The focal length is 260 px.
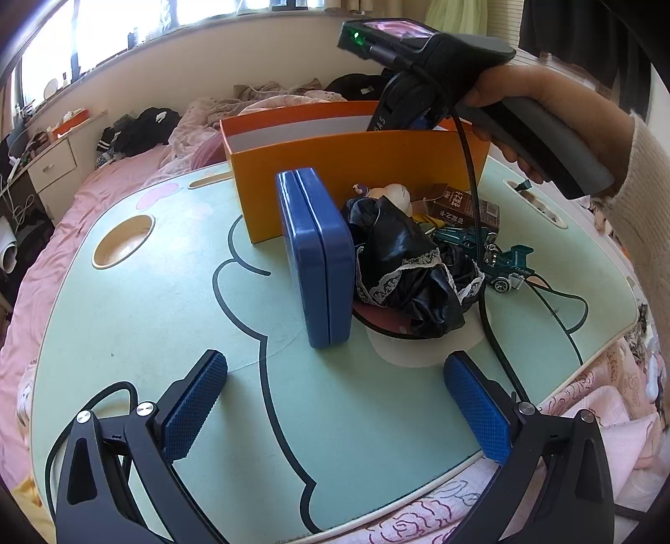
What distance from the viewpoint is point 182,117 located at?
0.84 meters

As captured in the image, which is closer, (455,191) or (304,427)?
(304,427)

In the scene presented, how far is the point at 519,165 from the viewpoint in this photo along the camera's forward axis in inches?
5.32

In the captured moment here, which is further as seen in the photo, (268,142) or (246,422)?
(268,142)

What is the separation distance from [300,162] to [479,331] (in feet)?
0.47

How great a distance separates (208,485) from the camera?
73mm

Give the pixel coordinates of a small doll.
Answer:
(393, 193)

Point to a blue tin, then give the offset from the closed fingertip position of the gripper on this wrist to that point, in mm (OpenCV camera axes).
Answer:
(318, 256), offset (-5, -42, -54)

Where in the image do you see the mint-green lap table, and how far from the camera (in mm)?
(168, 313), 132 mm

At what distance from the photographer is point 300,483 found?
0.08 metres

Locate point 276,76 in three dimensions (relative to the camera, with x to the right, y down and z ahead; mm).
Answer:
(-298, -1050, 995)

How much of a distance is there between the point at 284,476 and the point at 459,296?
110mm

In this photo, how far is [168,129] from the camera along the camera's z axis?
2.816 feet

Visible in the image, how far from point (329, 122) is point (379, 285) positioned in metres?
0.22

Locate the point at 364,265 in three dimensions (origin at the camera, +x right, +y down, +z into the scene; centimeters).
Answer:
(1.4, -0.7, 12.0)

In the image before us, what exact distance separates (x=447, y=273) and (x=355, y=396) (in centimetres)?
6.9

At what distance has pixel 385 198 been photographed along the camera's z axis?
0.12 meters

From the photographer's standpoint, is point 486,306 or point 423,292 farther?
point 486,306

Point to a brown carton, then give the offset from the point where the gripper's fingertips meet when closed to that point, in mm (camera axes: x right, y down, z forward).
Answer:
(465, 209), offset (101, -89, 43)

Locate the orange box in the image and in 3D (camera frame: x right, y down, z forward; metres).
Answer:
(356, 163), at (0.014, -0.077, 0.158)

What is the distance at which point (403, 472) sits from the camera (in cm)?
8.1

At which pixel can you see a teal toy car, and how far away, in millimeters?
(503, 261), 139 millimeters

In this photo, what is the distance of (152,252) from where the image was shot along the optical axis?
0.17 meters
